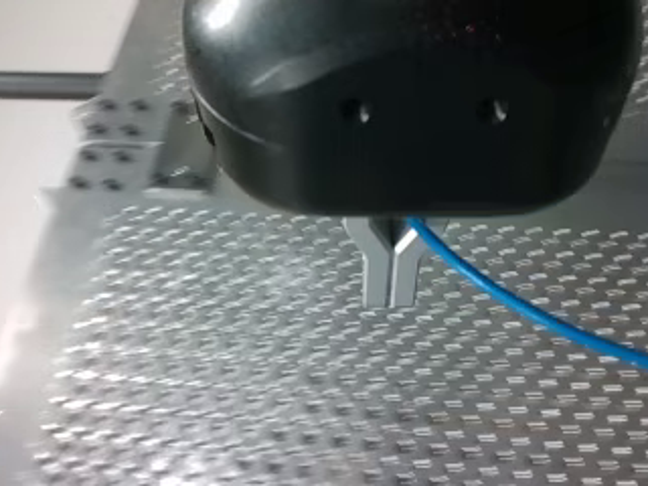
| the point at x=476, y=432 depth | 15.0in. |
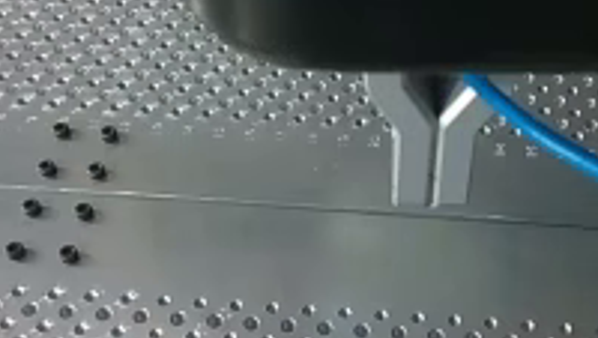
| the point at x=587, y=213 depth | 21.0in. |
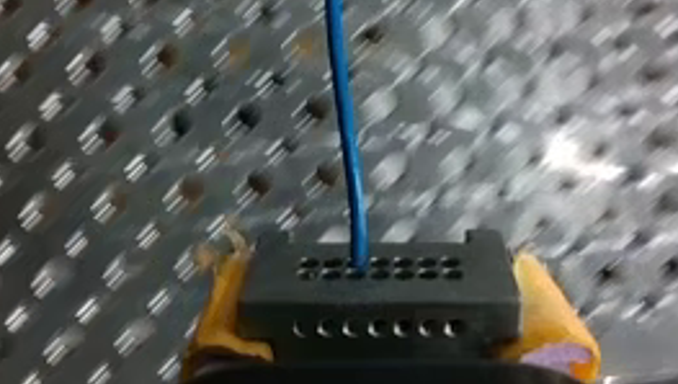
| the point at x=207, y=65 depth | 8.7in. |
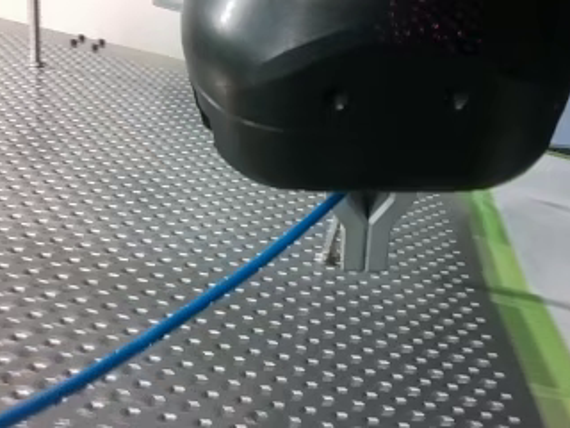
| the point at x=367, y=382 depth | 13.9in. |
